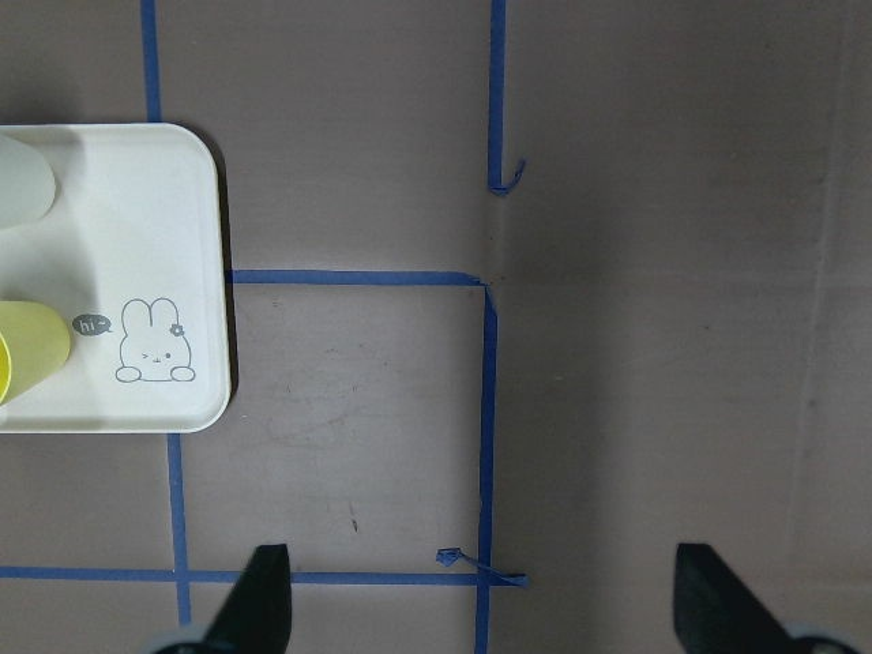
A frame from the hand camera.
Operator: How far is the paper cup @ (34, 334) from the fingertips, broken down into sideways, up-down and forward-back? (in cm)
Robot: left: 28.4, up: 2.5, forward: 26.3
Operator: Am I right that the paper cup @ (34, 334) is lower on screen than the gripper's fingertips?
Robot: no
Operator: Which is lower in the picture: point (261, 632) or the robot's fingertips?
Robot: point (261, 632)
